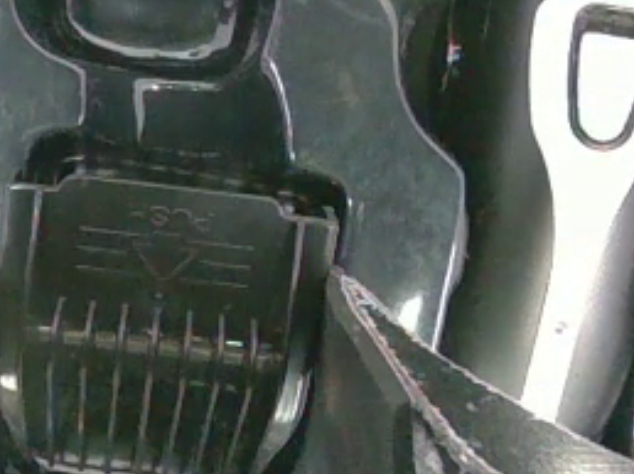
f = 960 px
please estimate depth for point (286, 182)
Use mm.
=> 159 mm
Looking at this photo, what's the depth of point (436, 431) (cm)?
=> 9.2 cm
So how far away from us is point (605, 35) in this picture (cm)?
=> 16.4 cm
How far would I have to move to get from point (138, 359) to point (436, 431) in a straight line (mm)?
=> 63 mm
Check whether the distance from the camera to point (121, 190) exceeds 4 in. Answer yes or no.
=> yes
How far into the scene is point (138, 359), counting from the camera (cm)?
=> 14.2 cm
